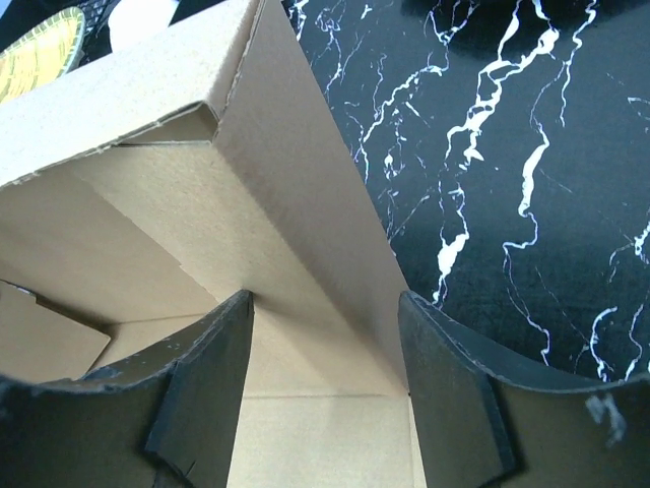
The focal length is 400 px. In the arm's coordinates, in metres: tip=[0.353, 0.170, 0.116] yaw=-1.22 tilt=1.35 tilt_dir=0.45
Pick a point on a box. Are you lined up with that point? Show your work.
Box: at (179, 175)
Going straight down, the gripper lands at: (324, 300)
Error right in the image ≈ -0.006 m
Error up in the image ≈ 0.011 m
Image right, in the arm's axes = (cos(yaw), sin(yaw)) = (cos(-1.22), sin(-1.22)) = (0.344, -0.939)
Image up, in the arm's axes = (-sin(yaw), cos(yaw)) = (0.939, 0.344)
Move = error right × image right + error up × image up = -0.006 × (0.344, -0.939) + 0.011 × (0.939, 0.344) = (0.008, 0.009) m
New position = tip + move = (0.353, 0.170) + (0.008, 0.009) = (0.361, 0.179) m
Distance to move = √(0.008² + 0.009²) = 0.012 m
Lined up (within 0.02 m)? 0.012 < 0.02, so yes
